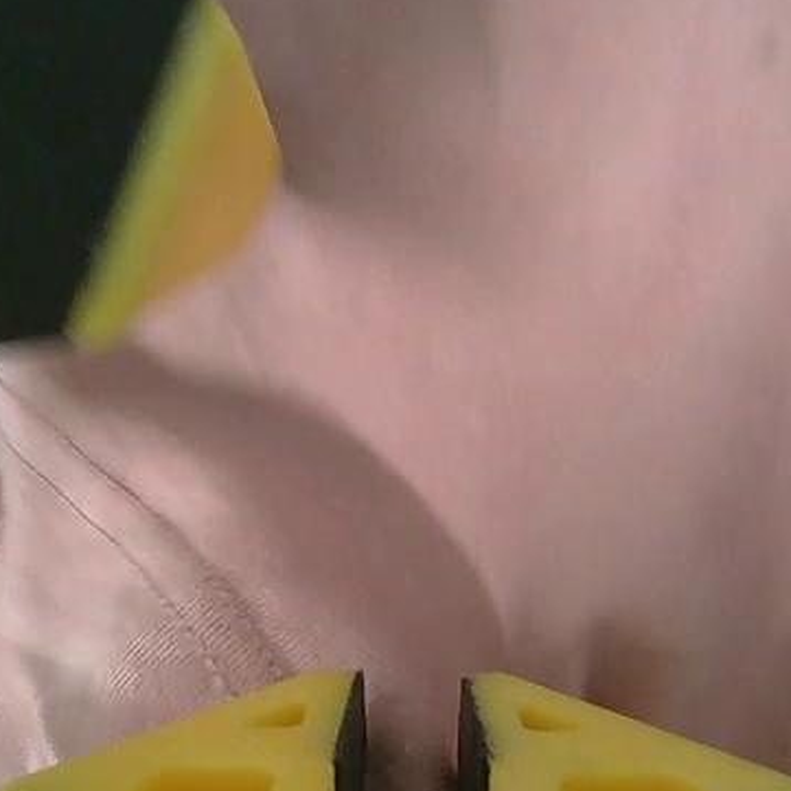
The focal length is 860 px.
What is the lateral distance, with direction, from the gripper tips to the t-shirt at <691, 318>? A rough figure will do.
right: 4 cm

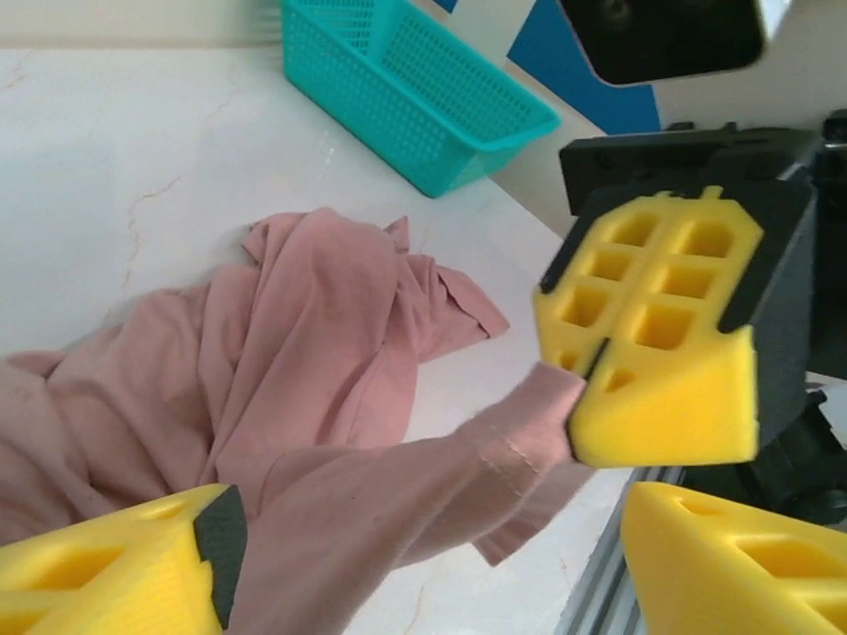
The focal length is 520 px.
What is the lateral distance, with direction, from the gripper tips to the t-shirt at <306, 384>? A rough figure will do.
left: 8 cm

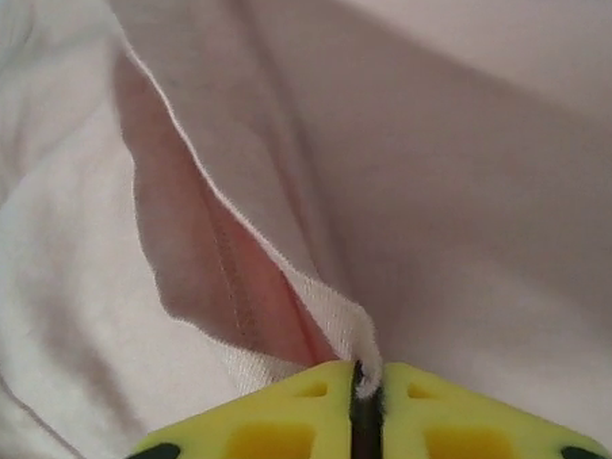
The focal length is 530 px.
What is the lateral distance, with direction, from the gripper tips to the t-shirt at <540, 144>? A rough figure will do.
right: 4 cm

